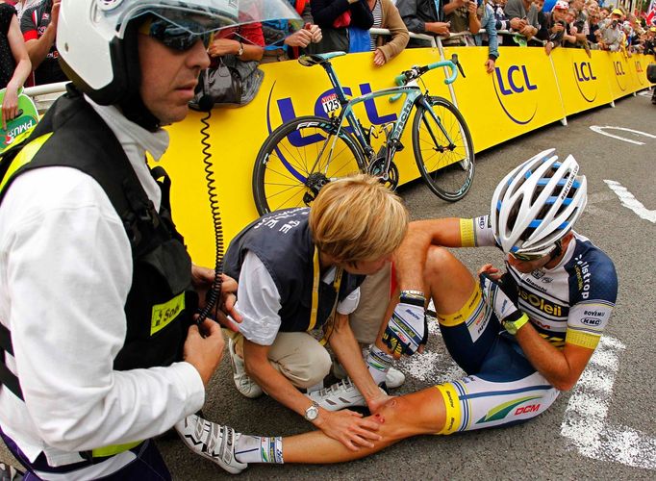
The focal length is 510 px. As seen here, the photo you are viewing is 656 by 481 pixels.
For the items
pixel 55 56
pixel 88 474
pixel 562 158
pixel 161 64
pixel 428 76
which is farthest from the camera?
pixel 562 158

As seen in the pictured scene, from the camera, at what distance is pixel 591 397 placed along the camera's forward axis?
2613mm

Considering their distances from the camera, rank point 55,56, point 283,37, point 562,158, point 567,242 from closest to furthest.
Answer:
point 283,37, point 567,242, point 55,56, point 562,158

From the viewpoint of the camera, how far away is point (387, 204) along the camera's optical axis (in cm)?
187

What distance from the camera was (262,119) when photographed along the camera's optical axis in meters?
3.91

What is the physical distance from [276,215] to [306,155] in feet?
6.55

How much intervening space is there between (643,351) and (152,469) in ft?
8.96

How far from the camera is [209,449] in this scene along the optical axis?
81.9 inches

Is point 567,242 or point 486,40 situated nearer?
point 567,242

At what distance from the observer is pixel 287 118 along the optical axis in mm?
4094

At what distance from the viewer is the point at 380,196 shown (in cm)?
188

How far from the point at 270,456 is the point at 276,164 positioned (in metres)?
2.36

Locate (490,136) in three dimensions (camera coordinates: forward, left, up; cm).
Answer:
(670, -212, 136)

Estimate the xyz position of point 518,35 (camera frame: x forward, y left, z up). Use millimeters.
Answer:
(8211, -3061, 3292)

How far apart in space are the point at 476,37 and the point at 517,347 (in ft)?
19.1

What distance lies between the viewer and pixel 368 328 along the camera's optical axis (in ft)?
8.52

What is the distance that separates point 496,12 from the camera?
8.55 meters

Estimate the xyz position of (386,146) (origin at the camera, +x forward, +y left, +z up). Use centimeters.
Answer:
(445, -51, 81)

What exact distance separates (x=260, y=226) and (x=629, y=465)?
1912mm

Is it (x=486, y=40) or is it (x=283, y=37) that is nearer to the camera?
(x=283, y=37)

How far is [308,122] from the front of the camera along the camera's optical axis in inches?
157

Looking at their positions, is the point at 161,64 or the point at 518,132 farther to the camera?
the point at 518,132

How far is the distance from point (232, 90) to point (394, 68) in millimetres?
2307
